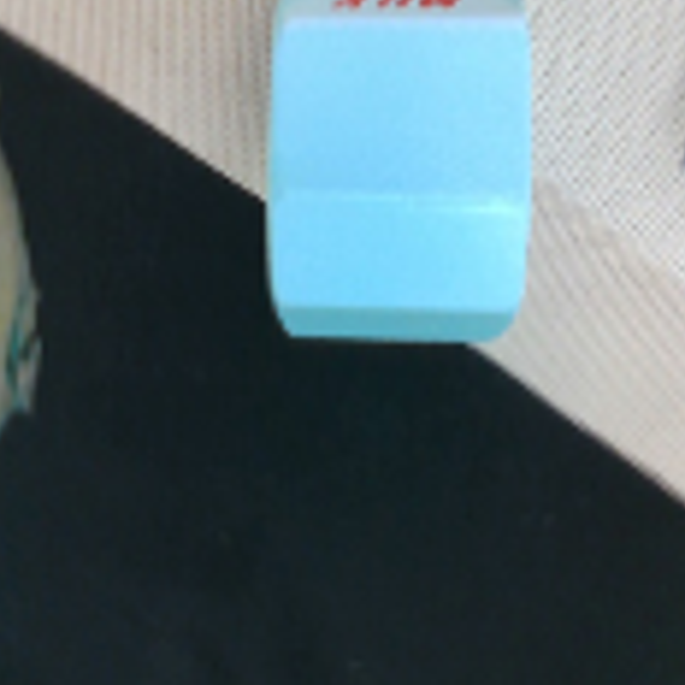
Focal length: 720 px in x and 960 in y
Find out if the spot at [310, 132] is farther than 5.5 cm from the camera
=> yes
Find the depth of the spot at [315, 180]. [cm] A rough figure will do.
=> 13
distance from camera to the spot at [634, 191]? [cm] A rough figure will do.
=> 18
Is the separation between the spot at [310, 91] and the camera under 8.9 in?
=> yes
